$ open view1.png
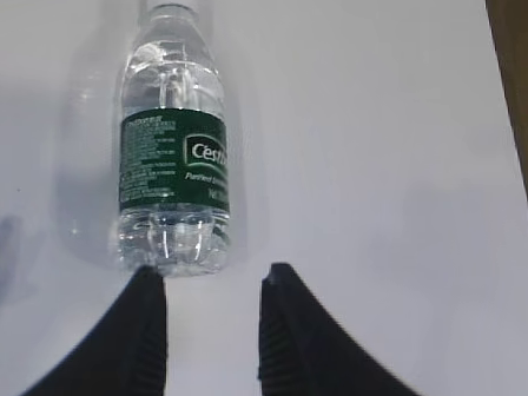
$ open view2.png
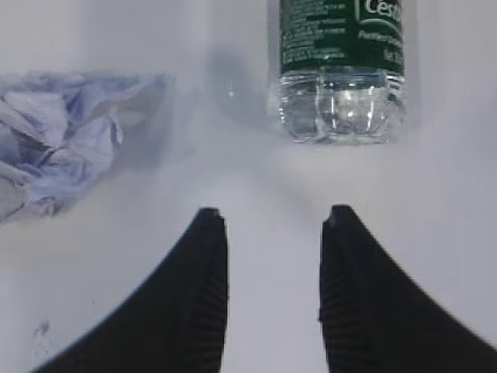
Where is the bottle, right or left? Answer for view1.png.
left

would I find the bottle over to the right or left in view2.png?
right

